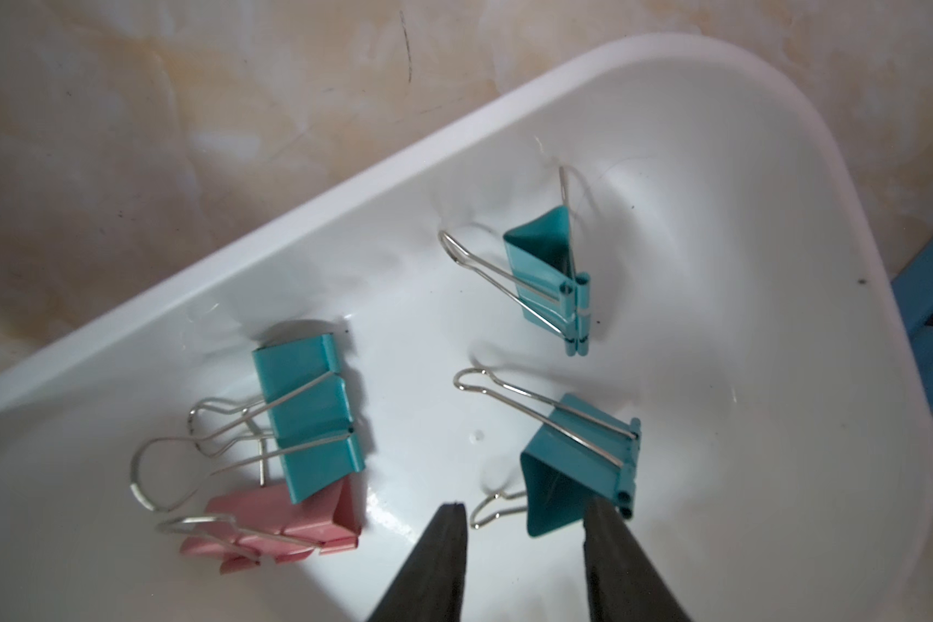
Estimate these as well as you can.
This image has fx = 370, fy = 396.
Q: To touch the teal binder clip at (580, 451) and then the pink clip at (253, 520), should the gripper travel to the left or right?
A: left
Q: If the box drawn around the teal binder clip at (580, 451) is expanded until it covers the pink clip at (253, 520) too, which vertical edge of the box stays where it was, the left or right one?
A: right
